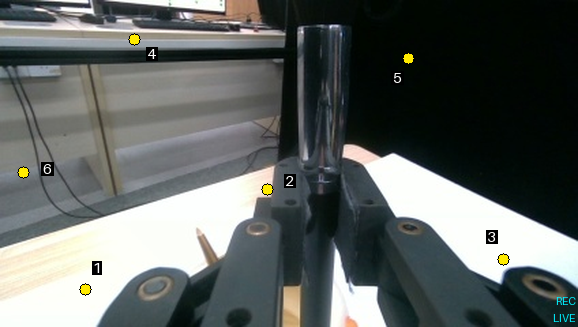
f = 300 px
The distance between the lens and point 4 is 44.5 inches.
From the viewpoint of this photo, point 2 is 18.0 inches away.
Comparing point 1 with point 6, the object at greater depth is point 6.
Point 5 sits 40.9 inches from the camera.
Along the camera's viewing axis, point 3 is 13.9 inches out.
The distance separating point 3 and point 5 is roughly 33.7 inches.
